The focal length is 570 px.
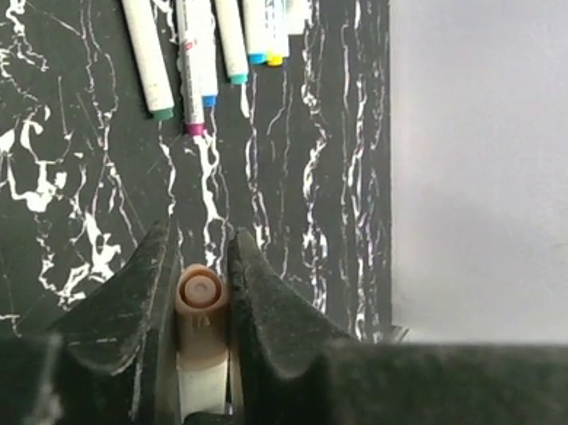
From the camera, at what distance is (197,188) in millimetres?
344

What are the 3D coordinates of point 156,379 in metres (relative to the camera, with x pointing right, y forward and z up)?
(-0.018, 0.080, -0.023)

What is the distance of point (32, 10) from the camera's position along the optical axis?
0.222 metres

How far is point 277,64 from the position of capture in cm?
41.3

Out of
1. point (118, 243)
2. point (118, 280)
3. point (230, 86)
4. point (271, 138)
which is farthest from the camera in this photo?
point (271, 138)

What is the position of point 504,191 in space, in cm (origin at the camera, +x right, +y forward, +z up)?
(25.5, 70.2, 2.6)

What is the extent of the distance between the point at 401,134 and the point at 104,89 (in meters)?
0.523

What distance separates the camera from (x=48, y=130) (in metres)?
0.236

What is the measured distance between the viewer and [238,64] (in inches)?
14.00

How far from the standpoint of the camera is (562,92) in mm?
650

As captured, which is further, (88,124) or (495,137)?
(495,137)

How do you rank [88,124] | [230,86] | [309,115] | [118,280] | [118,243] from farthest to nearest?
[309,115] → [230,86] → [118,243] → [88,124] → [118,280]

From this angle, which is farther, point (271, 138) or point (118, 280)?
point (271, 138)

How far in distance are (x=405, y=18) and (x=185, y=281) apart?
639mm

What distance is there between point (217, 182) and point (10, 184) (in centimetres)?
15.8

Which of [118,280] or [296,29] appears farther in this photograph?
[296,29]

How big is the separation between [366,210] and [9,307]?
0.461m

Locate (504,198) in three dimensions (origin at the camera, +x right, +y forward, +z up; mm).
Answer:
(256, 705, 18)

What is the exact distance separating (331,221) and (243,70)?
22.6 cm

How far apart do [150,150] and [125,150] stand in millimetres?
21

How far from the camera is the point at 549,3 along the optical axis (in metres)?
0.632

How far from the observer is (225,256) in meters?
0.380

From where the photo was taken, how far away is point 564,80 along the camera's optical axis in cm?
64.6
